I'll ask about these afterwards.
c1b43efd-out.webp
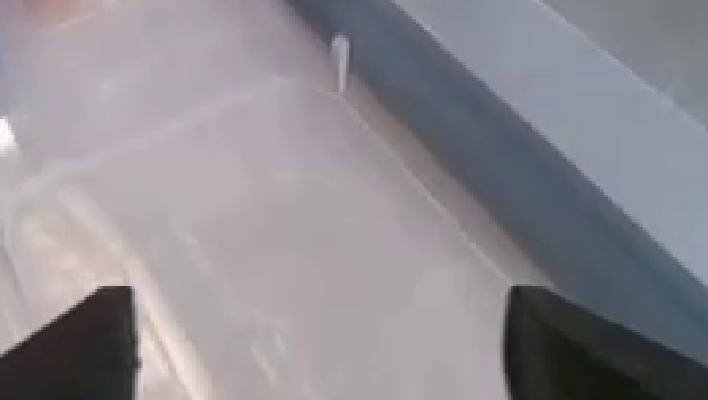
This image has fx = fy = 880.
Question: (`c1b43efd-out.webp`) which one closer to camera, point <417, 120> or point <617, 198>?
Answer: Point <617, 198> is closer to the camera.

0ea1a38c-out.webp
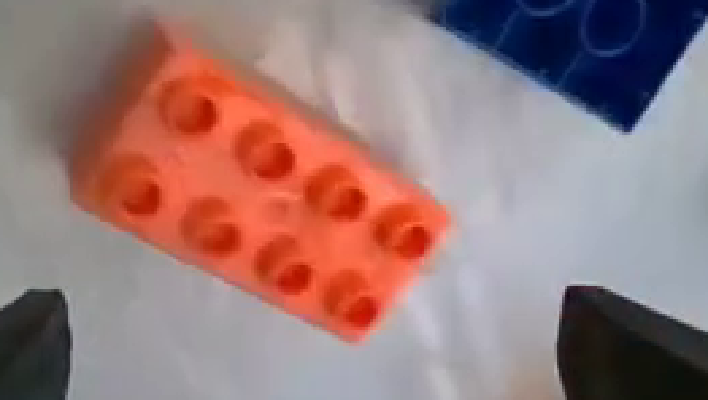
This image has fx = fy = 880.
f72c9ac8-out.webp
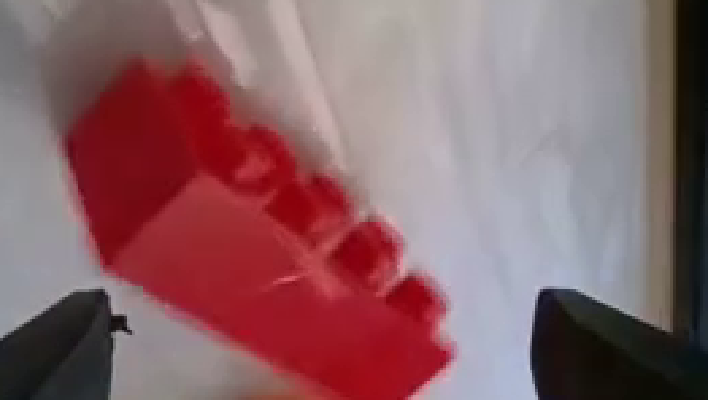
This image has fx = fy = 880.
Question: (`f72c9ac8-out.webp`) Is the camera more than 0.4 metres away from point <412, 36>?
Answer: No

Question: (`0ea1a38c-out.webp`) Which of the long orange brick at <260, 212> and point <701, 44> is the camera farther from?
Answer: That's point <701, 44>.

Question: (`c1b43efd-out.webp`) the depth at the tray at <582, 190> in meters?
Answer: That's 0.244 metres.

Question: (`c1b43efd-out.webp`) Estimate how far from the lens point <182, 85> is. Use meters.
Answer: 0.305 metres from the camera.

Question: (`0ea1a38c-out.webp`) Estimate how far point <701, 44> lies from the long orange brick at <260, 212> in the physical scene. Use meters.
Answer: 0.105 metres

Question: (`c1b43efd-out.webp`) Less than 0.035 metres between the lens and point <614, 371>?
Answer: No

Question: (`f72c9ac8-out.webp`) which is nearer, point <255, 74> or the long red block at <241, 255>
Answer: The long red block at <241, 255> sits closer.

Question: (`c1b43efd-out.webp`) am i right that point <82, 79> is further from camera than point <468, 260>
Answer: Yes

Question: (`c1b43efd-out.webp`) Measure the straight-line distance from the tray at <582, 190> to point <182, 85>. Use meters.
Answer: approx 0.140 metres

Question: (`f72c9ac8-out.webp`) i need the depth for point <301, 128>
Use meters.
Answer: 0.149 metres or so.

